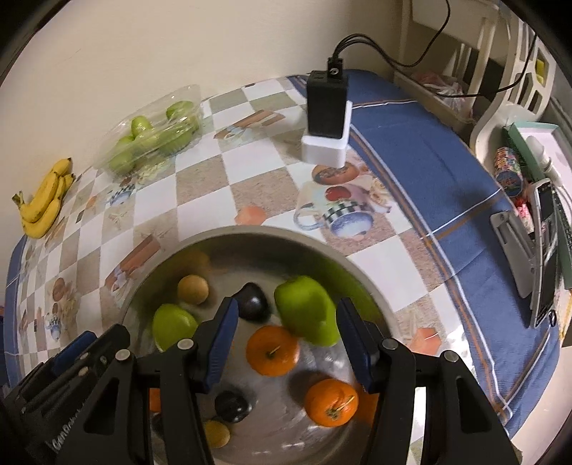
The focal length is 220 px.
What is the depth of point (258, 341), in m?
0.137
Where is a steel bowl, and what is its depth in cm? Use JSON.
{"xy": [277, 433], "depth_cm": 12.8}
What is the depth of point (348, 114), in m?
0.231
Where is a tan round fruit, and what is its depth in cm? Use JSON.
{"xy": [191, 288], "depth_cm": 16.9}
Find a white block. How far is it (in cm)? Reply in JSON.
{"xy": [318, 151], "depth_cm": 21.7}
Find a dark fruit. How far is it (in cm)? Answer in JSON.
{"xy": [253, 304], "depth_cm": 15.7}
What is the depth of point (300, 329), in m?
0.140
